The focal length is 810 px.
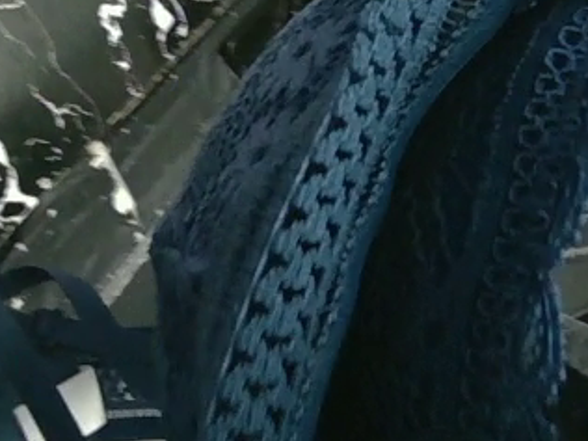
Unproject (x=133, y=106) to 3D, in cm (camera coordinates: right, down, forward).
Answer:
(-9.9, -7.0, 48.2)

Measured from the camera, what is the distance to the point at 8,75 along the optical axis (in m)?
0.405

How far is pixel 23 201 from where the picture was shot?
1.382 ft

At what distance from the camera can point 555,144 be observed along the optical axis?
0.075 metres

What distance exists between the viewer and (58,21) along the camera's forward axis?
429mm

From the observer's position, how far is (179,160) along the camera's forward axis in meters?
0.518

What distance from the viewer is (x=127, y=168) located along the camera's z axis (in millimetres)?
482

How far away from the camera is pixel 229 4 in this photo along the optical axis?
547 mm

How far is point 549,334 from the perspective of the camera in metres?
0.080

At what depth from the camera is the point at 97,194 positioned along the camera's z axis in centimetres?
46.5
